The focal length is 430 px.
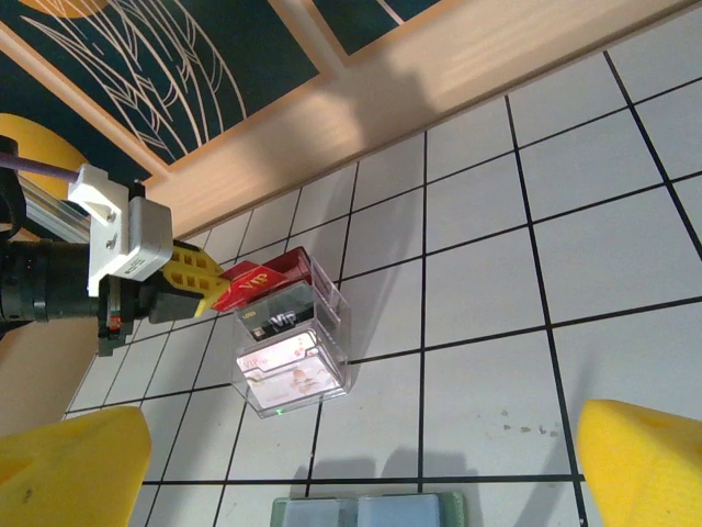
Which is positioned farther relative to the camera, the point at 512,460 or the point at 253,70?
the point at 253,70

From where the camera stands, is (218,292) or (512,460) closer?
(512,460)

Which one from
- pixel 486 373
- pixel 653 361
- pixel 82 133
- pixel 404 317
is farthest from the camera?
pixel 82 133

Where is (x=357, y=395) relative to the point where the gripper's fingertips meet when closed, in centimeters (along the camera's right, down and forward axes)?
(0.3, 7.5, 27.7)

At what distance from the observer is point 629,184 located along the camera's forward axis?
33.6 centimetres

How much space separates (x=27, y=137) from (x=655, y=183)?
2.727 feet

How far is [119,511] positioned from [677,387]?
28.5 centimetres

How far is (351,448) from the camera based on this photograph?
1.132 ft

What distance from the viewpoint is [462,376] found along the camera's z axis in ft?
1.07

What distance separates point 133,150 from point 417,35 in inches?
18.27

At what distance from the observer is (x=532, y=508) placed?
25.3 cm

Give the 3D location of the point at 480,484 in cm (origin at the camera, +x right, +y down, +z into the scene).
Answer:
(8.4, 13.9, 27.6)

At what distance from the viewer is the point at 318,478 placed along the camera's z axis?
1.136ft

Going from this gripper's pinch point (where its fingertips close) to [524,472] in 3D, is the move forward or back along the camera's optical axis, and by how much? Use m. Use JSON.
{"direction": "forward", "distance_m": 0.173}

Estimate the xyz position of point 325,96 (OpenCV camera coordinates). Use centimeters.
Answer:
(-3.3, -22.3, 56.0)

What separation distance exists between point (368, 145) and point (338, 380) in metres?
0.36

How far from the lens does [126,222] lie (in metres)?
0.27

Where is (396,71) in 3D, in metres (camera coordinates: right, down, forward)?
(0.056, -0.238, 0.523)

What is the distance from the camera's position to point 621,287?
0.29m

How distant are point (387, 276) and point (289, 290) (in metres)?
0.10

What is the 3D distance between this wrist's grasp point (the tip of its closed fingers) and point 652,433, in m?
0.05

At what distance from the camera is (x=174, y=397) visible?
1.705 feet

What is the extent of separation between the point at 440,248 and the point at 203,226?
522mm

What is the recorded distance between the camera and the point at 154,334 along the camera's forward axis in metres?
0.64

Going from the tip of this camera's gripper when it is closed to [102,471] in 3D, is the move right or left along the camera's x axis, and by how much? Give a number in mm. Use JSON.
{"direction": "left", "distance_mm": 46}

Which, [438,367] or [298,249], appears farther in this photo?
[298,249]

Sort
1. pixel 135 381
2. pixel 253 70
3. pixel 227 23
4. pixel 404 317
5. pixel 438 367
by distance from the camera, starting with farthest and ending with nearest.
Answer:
pixel 135 381 → pixel 253 70 → pixel 227 23 → pixel 404 317 → pixel 438 367
